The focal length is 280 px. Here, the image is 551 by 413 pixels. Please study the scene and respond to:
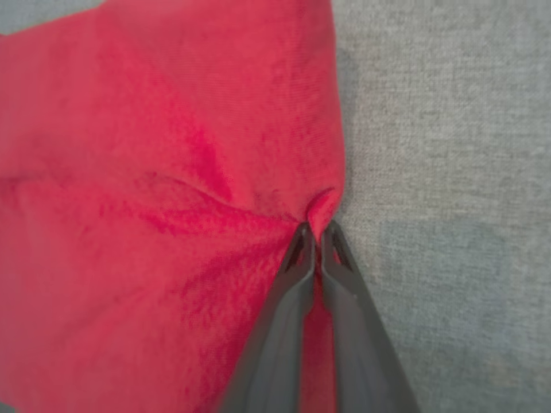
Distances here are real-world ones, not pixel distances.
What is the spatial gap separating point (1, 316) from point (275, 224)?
0.16 m

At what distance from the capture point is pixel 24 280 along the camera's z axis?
0.481 ft

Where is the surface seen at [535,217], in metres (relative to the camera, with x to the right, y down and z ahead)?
(0.075, 0.003, 0.073)

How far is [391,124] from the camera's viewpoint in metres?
0.09

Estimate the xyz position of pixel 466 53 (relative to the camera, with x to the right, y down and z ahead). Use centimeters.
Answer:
(5.8, -4.7, 7.9)

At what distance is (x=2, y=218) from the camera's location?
15.3cm

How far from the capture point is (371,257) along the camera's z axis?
0.299 feet

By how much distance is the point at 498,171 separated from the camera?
7.6 centimetres

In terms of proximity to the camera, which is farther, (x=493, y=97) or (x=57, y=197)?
(x=57, y=197)

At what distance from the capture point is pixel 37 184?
0.14 m

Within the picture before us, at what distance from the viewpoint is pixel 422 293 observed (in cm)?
8.5

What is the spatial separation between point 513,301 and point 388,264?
0.122 ft

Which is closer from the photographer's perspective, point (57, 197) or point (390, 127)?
point (390, 127)

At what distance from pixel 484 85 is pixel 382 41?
35mm

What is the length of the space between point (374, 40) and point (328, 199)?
0.06 meters

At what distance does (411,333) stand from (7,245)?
194mm

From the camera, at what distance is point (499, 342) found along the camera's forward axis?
0.08 metres

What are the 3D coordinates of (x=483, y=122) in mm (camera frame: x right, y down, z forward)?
(62, -25, 77)

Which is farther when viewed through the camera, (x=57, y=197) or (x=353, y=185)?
(x=57, y=197)

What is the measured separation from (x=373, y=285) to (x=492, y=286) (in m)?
0.04

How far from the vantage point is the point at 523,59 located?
7.3 centimetres
